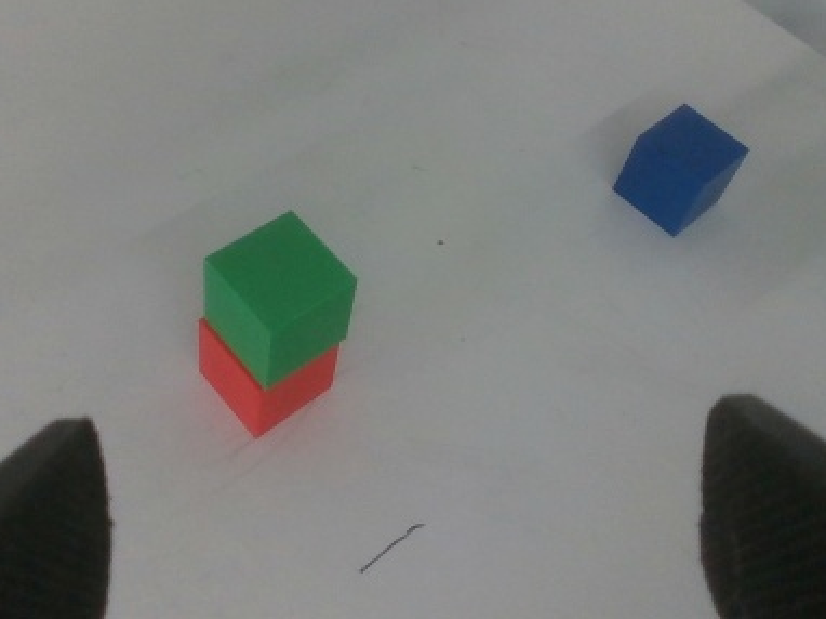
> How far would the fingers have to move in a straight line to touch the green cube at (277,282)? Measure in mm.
325 millimeters
